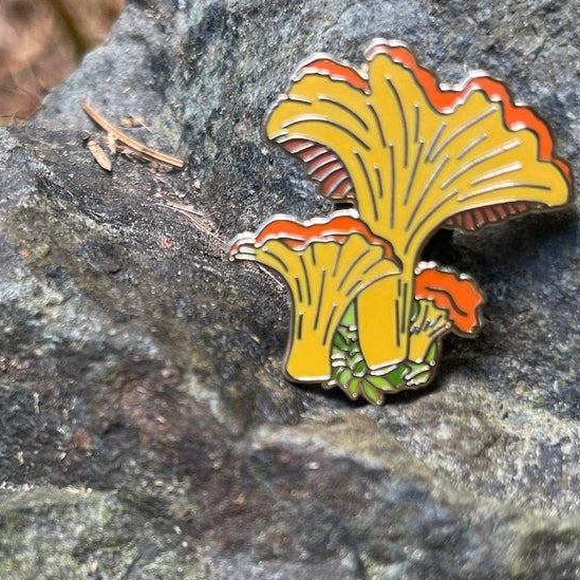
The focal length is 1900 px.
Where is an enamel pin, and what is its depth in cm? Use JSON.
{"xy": [392, 210], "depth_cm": 19.4}
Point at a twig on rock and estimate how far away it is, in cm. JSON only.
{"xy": [132, 143], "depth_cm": 23.1}
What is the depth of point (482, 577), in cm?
17.8
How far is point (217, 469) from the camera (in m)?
0.183
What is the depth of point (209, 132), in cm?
22.7
